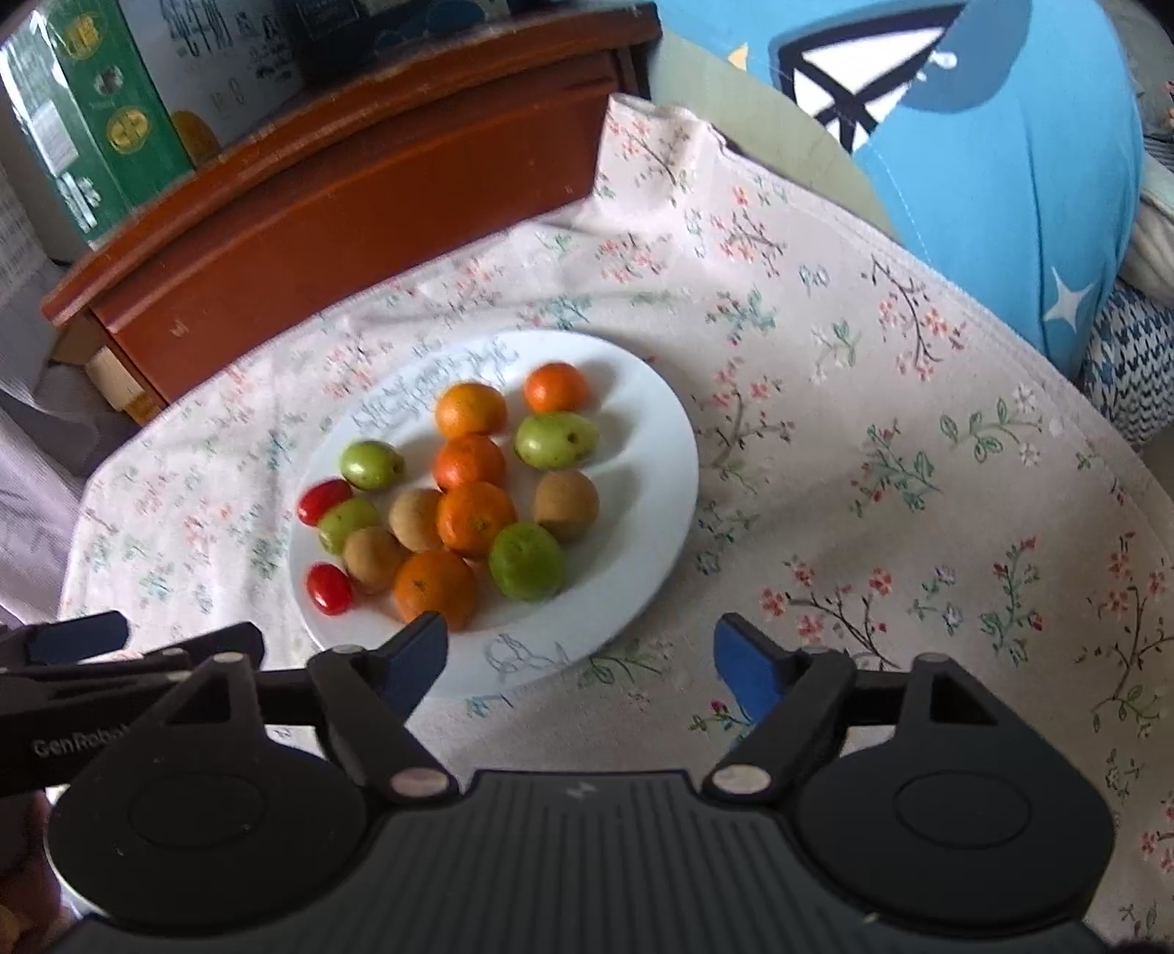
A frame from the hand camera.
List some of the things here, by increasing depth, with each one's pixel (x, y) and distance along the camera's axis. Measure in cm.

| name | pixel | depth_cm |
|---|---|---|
| green fruit | [526, 563] | 19.9 |
| orange citrus fruit | [439, 581] | 20.3 |
| brown round fruit | [566, 504] | 21.5 |
| red cherry tomato | [329, 588] | 21.6 |
| orange citrus fruit | [470, 516] | 21.7 |
| brown round fruit | [372, 556] | 22.4 |
| brown round fruit | [412, 515] | 22.9 |
| green fruit | [559, 440] | 23.4 |
| orange citrus fruit | [467, 459] | 23.7 |
| green fruit | [348, 516] | 23.7 |
| white plate | [643, 468] | 23.9 |
| red cherry tomato | [315, 502] | 24.5 |
| orange citrus fruit | [469, 407] | 25.2 |
| green fruit | [371, 465] | 25.3 |
| orange citrus fruit | [552, 387] | 25.4 |
| brown wooden headboard | [438, 149] | 30.4 |

